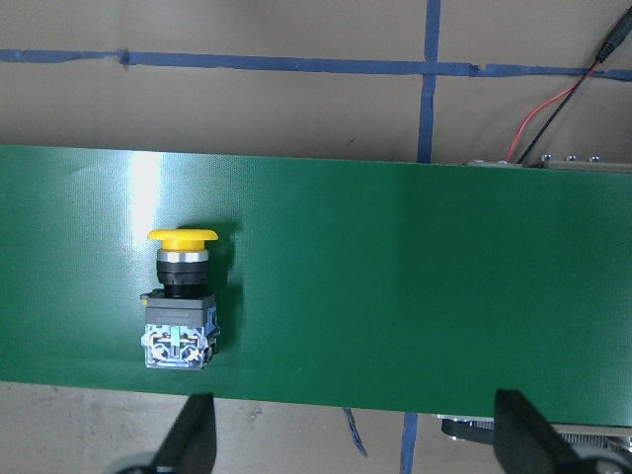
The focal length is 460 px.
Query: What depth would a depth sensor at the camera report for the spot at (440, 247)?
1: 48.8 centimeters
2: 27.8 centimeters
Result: 2
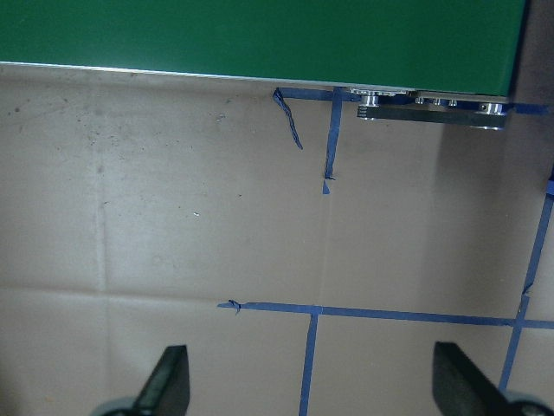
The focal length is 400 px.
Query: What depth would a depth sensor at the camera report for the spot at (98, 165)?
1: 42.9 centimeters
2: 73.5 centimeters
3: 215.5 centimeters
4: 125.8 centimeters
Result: 1
